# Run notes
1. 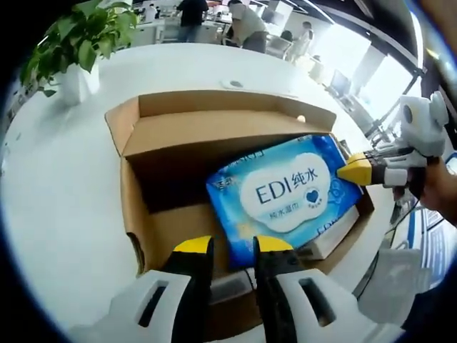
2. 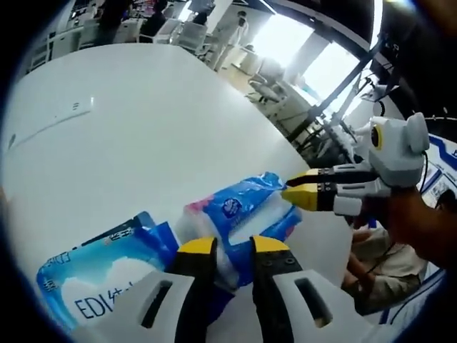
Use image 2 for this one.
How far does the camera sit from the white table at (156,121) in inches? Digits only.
8.7
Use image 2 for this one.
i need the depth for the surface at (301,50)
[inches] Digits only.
113.5
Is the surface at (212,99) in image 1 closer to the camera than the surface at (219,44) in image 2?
Yes.
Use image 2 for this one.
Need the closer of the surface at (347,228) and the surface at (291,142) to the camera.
surface at (347,228)
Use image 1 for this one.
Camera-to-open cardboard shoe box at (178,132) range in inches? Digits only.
5.8
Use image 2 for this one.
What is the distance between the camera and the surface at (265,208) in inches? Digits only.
5.6
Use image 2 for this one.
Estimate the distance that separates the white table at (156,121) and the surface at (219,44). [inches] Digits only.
130.4
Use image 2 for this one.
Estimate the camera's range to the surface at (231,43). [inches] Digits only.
96.3
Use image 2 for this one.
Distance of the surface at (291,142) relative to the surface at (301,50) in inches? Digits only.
163.4
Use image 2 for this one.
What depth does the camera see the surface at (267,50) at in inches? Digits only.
127.5
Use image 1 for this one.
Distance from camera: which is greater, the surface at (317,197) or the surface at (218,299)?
surface at (317,197)
